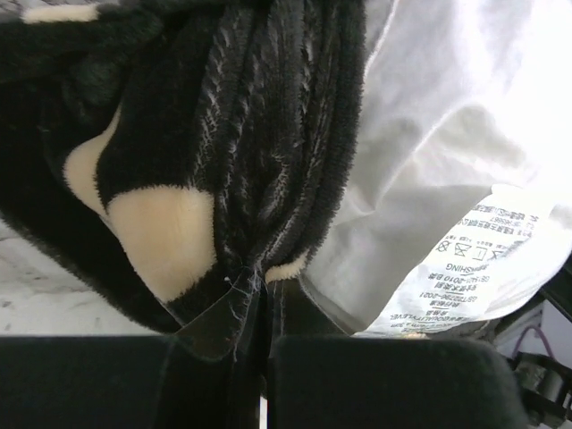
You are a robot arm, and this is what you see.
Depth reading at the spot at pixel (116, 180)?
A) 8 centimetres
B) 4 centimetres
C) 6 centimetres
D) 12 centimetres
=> D) 12 centimetres
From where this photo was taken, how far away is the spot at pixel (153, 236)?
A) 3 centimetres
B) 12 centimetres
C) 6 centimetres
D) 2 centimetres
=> B) 12 centimetres
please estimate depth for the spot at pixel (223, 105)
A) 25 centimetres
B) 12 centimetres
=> B) 12 centimetres
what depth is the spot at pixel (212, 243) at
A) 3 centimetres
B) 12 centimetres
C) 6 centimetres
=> B) 12 centimetres
